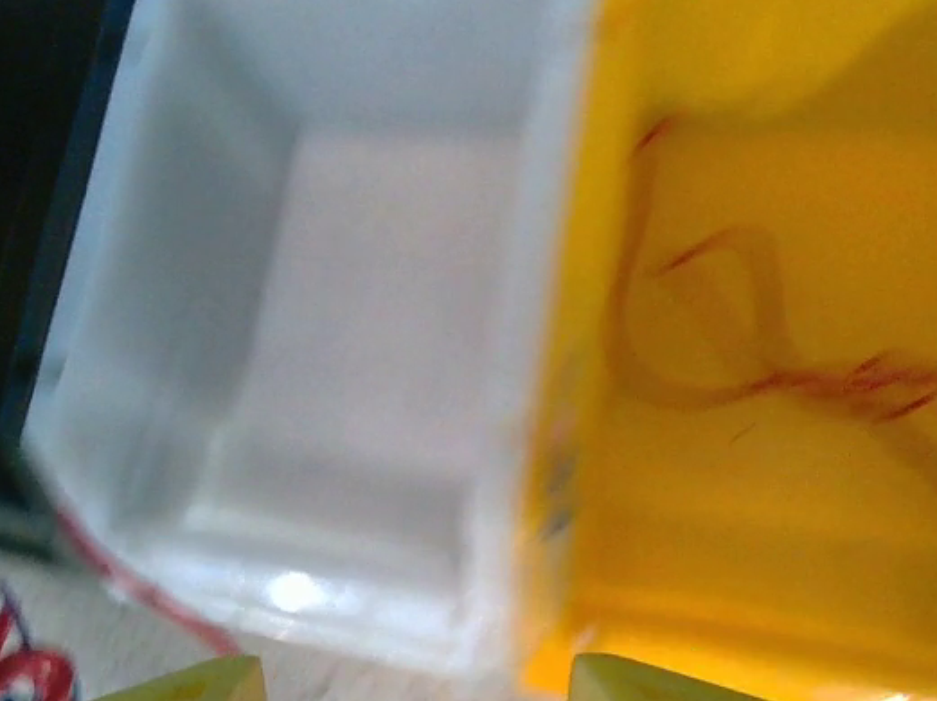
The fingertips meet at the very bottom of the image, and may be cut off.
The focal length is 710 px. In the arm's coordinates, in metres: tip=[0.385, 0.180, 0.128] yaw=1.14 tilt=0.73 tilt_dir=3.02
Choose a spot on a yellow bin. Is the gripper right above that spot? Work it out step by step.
Yellow bin: at (835, 583)
Where the gripper would land: (497, 647)
Error right in the image: about 0.081 m
Error up in the image: about 0.013 m
Image right, in the arm's axes = (cos(yaw), sin(yaw)) = (cos(1.14), sin(1.14)) = (0.418, 0.909)
Image up, in the arm's axes = (-sin(yaw), cos(yaw)) = (-0.909, 0.418)
Move = error right * image right + error up * image up = 0.081 * (0.418, 0.909) + 0.013 * (-0.909, 0.418) = (0.022, 0.079) m
Goal = tip + move = (0.385, 0.180) + (0.022, 0.079) = (0.407, 0.259) m
Length of the move = sqrt(0.022^2 + 0.079^2) = 0.082 m
Lined up (within 0.02 m)? 0.082 >= 0.02, so no
